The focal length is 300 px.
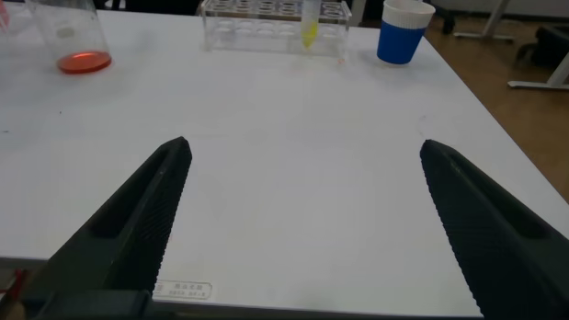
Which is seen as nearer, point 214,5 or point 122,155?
point 122,155

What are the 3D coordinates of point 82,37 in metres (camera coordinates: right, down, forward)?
(-0.274, -0.166, 0.399)

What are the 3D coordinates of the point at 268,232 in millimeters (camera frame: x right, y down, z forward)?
(-14, 62, 256)

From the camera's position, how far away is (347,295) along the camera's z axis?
0.221m

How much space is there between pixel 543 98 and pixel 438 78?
208.0 centimetres

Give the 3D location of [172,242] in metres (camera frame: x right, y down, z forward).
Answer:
(-0.092, 0.068, 0.243)

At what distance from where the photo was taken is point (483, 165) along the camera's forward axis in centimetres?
33.6

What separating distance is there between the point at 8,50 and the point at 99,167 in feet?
1.180

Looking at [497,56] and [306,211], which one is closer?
[306,211]

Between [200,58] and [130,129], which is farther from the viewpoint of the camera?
[200,58]

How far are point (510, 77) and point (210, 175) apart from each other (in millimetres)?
2588

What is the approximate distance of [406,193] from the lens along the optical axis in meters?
0.298

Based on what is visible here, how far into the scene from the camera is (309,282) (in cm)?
22.6

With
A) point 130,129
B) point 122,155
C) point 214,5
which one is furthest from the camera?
point 214,5

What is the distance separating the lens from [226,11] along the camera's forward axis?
496 millimetres

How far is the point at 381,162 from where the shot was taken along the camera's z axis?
12.99 inches

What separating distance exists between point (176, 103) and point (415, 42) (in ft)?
1.237

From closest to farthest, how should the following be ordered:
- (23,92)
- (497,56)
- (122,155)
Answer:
1. (122,155)
2. (23,92)
3. (497,56)

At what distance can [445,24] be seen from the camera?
2700mm

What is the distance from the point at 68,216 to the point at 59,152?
0.095 meters

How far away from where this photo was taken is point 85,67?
424 mm

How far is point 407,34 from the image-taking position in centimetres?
46.0

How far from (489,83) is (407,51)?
6.619 ft
